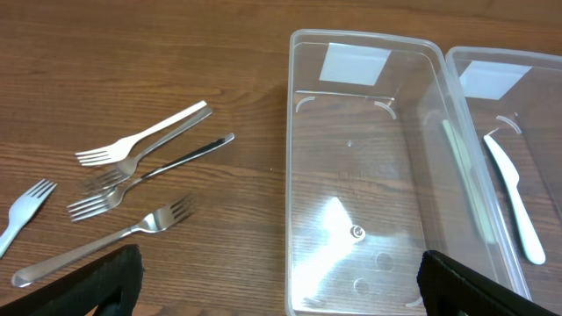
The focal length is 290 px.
What is the forward (approach-axis) distance from the jaw tips to the metal handle seen at (32, 273) (centimetres)? Answer in JSON. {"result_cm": 13.1}
Which way and how far, horizontally and vertically, to line the fingers up with the metal handle seen at (32, 273) (centimetres)? Answer in JSON. Positive means left and up. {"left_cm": 24.9, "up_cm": -15.4}
How much space is there between your fingertips and the white plastic knife seen at (533, 250) (centimetres)? Answer in JSON. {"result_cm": 38.1}
Relative to my gripper, is the metal fork seen at (97, 204) on the left or the right? Answer in JSON. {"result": "left"}
